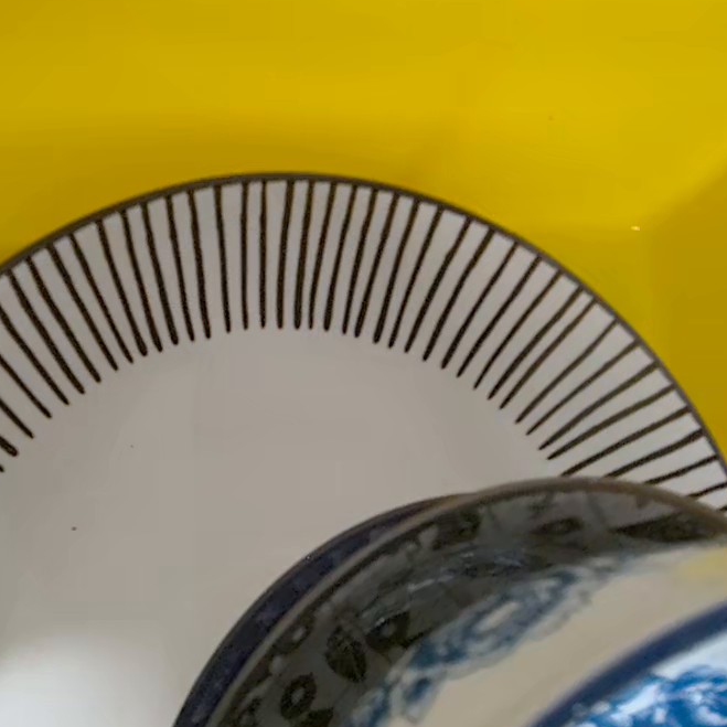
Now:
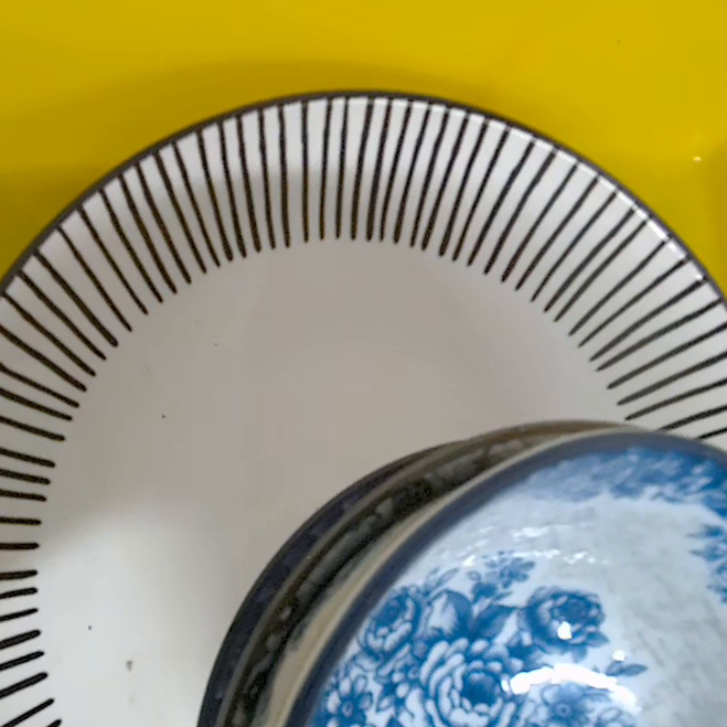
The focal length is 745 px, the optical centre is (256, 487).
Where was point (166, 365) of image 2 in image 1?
[75, 473]
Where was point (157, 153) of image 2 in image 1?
[51, 246]
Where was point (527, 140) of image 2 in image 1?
[461, 222]
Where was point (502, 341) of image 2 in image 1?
[447, 429]
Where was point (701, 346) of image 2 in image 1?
[655, 433]
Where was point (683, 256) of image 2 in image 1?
[631, 340]
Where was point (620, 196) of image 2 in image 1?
[562, 279]
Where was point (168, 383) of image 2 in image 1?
[76, 493]
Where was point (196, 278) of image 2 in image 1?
[107, 377]
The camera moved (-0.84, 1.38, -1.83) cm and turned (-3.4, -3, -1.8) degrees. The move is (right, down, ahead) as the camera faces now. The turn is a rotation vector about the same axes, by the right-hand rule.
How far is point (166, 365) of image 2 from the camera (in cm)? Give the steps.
Same point in image 1: (75, 473)
Lens distortion: small, but non-square pixels can throw off triangulation
Depth ≈ 17.5 cm
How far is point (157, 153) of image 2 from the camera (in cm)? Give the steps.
Same point in image 1: (51, 246)
Lens distortion: small, but non-square pixels can throw off triangulation
Depth ≈ 15.2 cm
